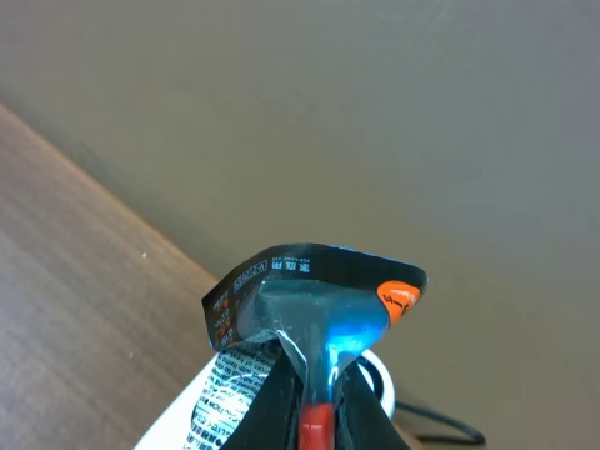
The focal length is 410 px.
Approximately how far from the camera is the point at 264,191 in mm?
330

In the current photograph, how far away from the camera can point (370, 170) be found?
11.30 inches

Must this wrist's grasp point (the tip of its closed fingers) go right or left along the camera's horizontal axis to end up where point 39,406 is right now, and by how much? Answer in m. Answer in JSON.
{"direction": "left", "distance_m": 0.142}

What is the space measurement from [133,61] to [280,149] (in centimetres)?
15.5

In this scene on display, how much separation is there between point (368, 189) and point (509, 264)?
0.354ft

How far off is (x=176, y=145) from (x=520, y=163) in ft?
0.880

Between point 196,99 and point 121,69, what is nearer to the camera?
point 196,99

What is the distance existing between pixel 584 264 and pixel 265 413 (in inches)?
10.05

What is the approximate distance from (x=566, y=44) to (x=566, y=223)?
0.104 meters

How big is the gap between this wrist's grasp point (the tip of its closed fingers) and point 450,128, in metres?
0.210

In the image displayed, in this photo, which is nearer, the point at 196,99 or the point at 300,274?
the point at 300,274

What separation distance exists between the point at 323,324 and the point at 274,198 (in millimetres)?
249

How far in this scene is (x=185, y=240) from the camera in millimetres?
376

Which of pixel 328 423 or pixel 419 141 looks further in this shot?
pixel 419 141

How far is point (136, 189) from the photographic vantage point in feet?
1.274

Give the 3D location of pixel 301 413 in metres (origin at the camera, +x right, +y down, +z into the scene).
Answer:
(0.000, 0.034, 0.073)

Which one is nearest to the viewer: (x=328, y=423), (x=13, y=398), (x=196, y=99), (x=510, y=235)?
(x=328, y=423)

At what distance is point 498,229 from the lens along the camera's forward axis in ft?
0.853

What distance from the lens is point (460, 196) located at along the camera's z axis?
0.265 m

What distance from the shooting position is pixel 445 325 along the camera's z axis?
11.58 inches

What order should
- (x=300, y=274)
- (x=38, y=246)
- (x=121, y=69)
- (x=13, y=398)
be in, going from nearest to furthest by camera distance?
1. (x=300, y=274)
2. (x=13, y=398)
3. (x=38, y=246)
4. (x=121, y=69)

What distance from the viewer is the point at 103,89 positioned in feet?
1.221

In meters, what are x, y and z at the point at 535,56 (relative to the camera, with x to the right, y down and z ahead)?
(0.136, -0.097, 0.225)

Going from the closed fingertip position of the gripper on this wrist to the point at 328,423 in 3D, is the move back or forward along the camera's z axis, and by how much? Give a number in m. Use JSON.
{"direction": "back", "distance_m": 0.023}

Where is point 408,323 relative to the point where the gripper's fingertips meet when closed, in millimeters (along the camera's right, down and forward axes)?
(79, 41, 212)

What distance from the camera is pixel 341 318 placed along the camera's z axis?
8.4cm

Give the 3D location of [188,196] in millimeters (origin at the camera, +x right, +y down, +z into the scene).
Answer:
(-99, -25, 365)
